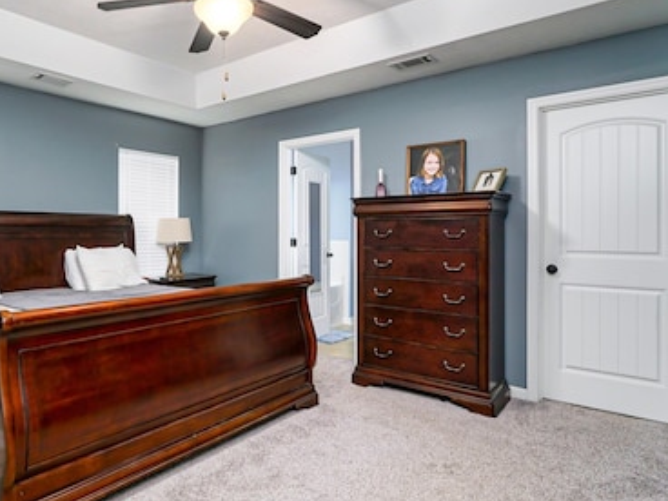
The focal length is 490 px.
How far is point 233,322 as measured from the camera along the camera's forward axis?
2.84 metres

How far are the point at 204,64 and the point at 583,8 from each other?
10.1 ft

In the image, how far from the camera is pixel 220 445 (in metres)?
2.76

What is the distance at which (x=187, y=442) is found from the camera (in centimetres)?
250

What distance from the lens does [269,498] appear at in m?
2.28

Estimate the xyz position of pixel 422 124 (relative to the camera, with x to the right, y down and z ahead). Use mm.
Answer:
(694, -1077, 4267)

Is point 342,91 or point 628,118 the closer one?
point 628,118

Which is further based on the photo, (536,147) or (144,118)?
(144,118)

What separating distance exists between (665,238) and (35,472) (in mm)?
3766

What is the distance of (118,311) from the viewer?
2111 mm

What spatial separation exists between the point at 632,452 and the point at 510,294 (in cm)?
120

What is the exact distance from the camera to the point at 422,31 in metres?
3.51

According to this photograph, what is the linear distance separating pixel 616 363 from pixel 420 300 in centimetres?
130

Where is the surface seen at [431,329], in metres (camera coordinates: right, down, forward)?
(0.65, 0.55, 3.73)

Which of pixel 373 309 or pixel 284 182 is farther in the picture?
pixel 284 182

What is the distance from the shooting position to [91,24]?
3438 mm

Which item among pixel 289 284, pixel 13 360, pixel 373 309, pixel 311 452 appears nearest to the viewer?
pixel 13 360

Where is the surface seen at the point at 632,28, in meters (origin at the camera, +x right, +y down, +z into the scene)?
(1.84, -1.43, 3.42)

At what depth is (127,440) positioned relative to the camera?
220 cm

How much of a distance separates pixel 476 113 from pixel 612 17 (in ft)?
3.40

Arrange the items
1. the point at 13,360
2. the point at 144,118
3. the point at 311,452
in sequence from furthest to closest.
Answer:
the point at 144,118 > the point at 311,452 > the point at 13,360

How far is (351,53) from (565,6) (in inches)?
56.2

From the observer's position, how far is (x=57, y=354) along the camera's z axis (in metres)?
1.90
